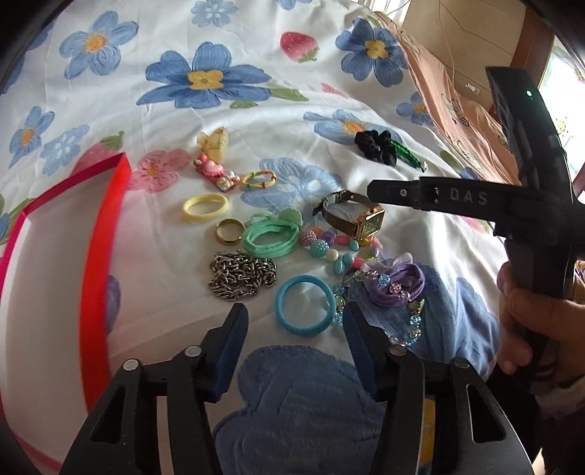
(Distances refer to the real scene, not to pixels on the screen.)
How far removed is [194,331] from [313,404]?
0.080 meters

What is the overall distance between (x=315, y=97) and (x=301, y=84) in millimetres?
66

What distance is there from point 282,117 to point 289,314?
0.963 feet

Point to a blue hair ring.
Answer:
(305, 305)

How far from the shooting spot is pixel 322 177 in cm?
23.1

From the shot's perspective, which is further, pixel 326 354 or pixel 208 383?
pixel 326 354

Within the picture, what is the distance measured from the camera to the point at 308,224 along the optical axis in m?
0.189

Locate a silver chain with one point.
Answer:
(241,280)

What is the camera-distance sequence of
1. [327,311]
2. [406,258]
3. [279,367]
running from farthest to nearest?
[406,258], [327,311], [279,367]

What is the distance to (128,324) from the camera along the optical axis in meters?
0.111

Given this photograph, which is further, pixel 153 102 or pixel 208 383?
pixel 153 102

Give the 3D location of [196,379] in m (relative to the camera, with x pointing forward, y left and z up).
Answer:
(0.063, 0.035, -0.045)

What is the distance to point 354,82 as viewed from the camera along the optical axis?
507 millimetres

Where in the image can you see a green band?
(272, 239)

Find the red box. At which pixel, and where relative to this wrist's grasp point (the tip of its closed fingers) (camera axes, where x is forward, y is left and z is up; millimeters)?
[106,249], offset (-3, 145, 36)

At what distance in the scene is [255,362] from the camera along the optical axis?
11.3 centimetres

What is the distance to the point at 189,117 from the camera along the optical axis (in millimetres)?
261

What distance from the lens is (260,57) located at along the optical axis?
402 millimetres

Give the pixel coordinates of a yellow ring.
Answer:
(205, 208)

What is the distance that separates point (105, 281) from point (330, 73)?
67.9 cm

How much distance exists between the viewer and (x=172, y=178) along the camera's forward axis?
199mm

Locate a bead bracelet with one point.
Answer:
[395, 287]

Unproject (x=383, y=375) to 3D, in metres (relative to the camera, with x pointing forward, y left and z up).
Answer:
(0.067, -0.031, -0.044)
